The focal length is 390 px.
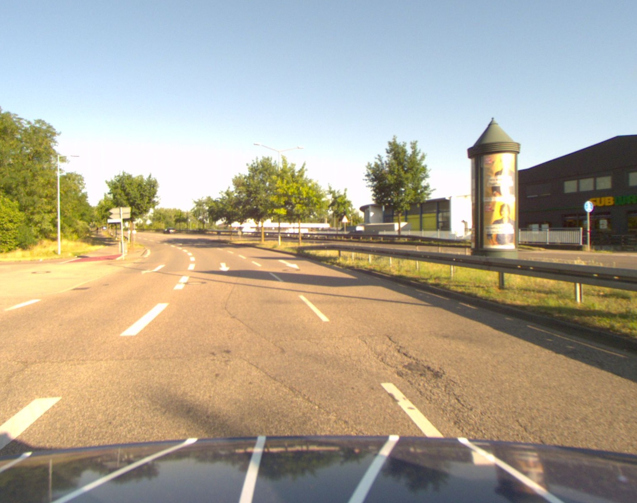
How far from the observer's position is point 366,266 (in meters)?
16.1

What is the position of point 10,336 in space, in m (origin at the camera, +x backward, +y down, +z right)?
(-6.25, 1.51, -5.48)

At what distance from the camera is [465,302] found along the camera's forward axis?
344 inches

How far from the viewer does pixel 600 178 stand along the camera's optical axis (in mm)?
34180

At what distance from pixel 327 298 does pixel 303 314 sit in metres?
1.87

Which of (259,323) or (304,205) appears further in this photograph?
(304,205)

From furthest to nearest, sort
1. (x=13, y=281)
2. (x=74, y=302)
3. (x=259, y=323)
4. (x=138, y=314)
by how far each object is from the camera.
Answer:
(x=13, y=281), (x=74, y=302), (x=138, y=314), (x=259, y=323)

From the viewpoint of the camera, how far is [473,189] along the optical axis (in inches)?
616

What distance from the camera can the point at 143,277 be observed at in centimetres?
1516

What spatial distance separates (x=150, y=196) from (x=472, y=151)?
33.8 m

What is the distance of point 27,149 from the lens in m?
36.9

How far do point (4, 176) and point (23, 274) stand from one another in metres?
24.7

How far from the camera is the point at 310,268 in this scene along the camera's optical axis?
17.7 meters

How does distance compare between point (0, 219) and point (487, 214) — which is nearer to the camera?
point (487, 214)

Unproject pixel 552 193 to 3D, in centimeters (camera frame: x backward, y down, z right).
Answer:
(-3754, -518, 1992)

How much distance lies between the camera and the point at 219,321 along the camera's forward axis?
7.66 m

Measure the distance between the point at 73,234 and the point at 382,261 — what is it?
52943 mm

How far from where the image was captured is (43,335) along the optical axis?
6266mm

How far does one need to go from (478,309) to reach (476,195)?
8203mm

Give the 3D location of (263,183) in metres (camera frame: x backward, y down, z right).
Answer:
(-42.55, -7.58, -6.37)

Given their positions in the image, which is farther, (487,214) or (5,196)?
(5,196)

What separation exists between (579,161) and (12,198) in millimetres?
49307

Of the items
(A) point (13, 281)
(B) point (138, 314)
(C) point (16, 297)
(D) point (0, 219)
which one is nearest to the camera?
(B) point (138, 314)
